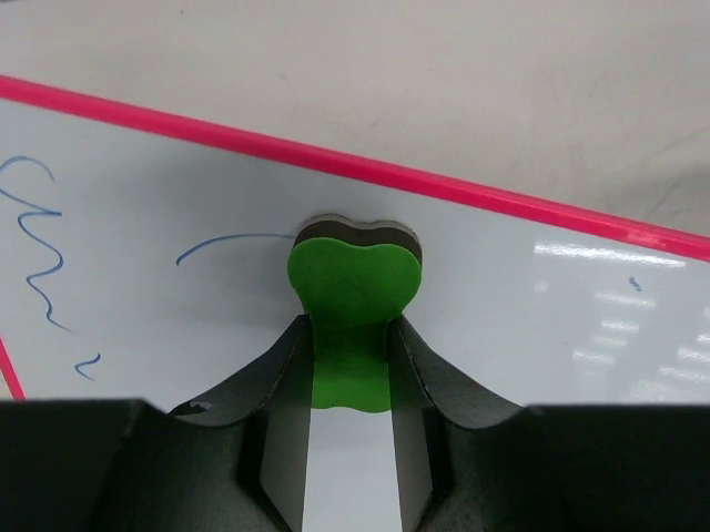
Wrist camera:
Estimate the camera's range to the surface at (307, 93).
319 millimeters
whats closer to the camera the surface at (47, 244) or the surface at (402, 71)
The surface at (47, 244)
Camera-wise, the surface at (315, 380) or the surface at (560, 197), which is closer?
The surface at (315, 380)
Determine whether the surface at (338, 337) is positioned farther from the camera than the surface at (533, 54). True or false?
False
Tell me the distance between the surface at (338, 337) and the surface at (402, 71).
260 millimeters
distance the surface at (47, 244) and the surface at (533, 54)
340 millimeters
